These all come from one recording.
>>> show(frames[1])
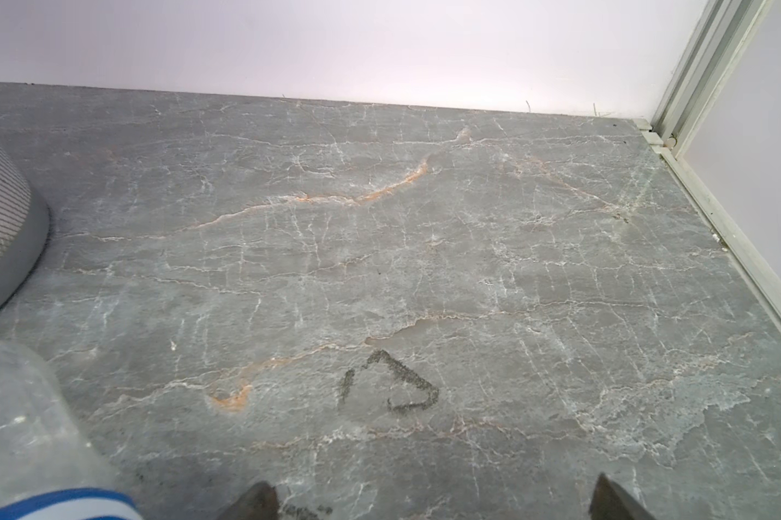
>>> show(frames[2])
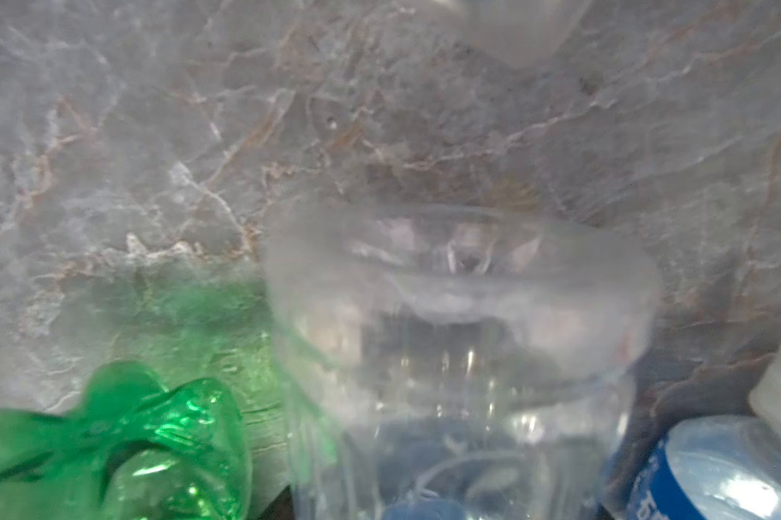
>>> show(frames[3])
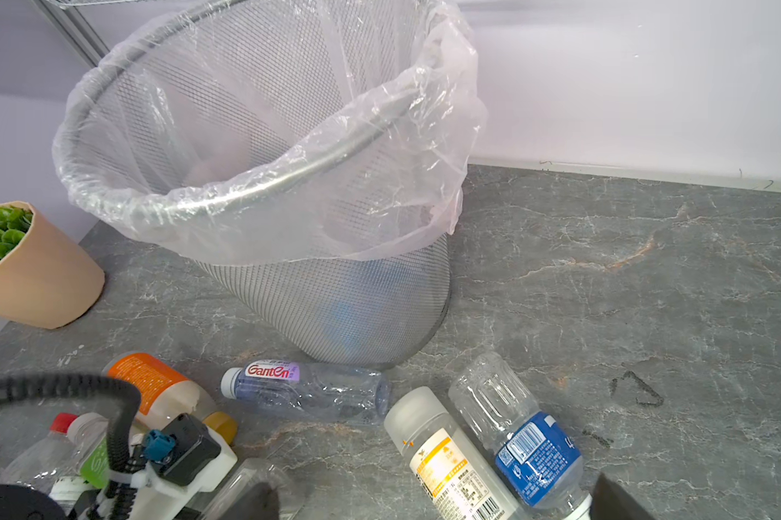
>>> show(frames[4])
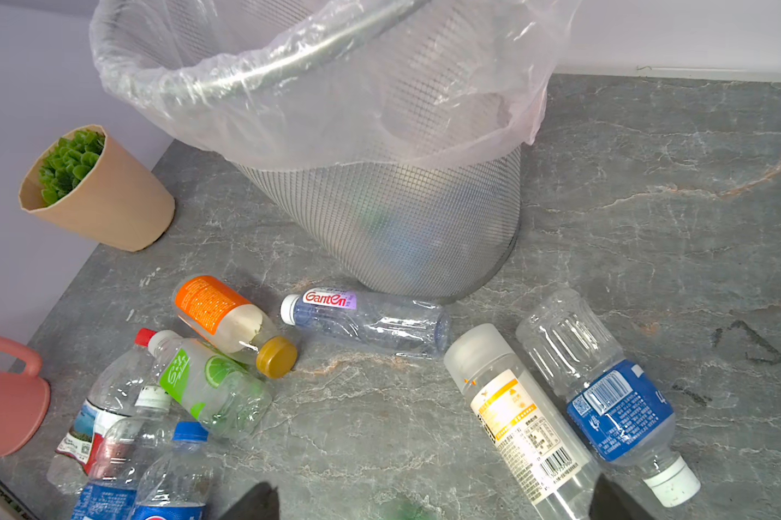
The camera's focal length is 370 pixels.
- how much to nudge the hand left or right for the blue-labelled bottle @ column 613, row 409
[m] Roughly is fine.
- 0.13 m right
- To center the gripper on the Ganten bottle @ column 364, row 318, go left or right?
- Left
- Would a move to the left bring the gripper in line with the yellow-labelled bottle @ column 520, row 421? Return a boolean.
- False
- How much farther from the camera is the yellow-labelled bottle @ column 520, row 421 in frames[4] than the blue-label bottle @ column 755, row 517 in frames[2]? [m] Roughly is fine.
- 0.20 m
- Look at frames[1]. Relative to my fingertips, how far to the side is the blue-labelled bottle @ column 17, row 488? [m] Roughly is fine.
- 0.11 m left
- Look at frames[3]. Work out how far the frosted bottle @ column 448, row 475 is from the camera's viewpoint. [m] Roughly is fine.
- Around 0.31 m
